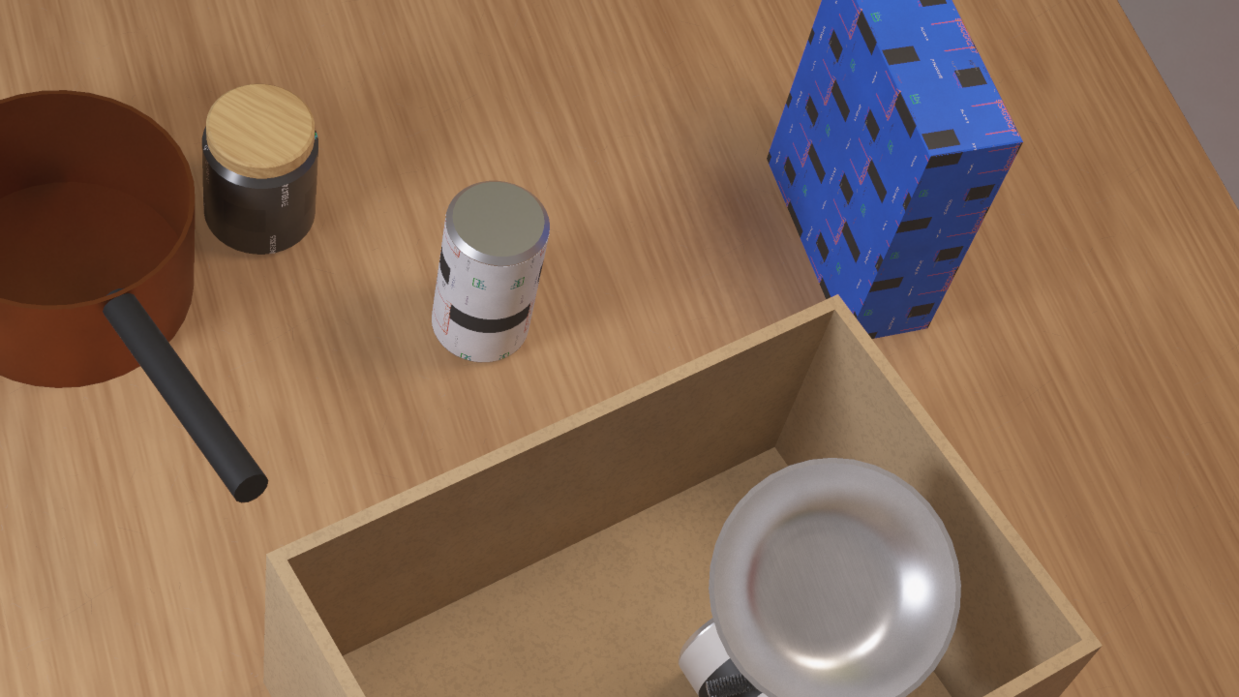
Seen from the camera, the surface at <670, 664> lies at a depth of 1.3 metres.
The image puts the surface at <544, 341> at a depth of 1.4 metres.
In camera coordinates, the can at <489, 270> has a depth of 1.3 metres.
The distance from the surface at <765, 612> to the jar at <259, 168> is 0.4 metres.
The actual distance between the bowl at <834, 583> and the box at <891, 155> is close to 0.3 metres.
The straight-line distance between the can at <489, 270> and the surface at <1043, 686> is 0.4 metres.
